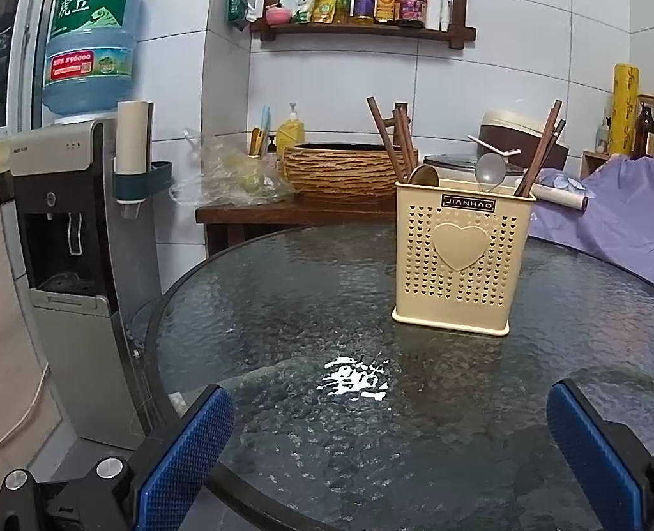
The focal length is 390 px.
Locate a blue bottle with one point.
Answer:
(89, 40)

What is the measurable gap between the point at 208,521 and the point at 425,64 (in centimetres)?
156.6

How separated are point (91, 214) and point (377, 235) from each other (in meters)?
0.657

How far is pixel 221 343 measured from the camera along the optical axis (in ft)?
1.316

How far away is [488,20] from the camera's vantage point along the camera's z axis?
3.708 feet

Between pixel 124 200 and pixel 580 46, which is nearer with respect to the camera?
pixel 124 200

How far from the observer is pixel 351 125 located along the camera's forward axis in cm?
132.5

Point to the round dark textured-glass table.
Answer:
(329, 456)

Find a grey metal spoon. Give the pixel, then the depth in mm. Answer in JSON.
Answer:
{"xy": [492, 170], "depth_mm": 401}

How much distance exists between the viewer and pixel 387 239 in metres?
0.742

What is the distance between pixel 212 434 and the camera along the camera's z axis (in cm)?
10.2

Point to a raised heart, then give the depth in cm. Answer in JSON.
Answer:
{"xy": [461, 258], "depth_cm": 38.3}

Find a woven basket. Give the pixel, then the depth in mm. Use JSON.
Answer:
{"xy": [348, 169], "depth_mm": 954}

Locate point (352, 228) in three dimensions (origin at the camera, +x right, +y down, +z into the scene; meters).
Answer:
(0.051, -0.077, 0.803)

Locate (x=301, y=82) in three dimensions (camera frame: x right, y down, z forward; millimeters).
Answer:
(-108, -648, 1287)

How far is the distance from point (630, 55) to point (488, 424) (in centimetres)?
165.9

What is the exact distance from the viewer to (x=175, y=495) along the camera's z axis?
0.257ft

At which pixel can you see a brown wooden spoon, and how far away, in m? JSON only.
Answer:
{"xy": [423, 175], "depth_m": 0.411}

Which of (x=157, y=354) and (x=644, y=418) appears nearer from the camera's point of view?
(x=644, y=418)

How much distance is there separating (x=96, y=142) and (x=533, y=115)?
1.398 meters

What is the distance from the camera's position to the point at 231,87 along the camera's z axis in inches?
45.05

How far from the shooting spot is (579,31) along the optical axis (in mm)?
1080

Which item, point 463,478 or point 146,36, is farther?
point 146,36
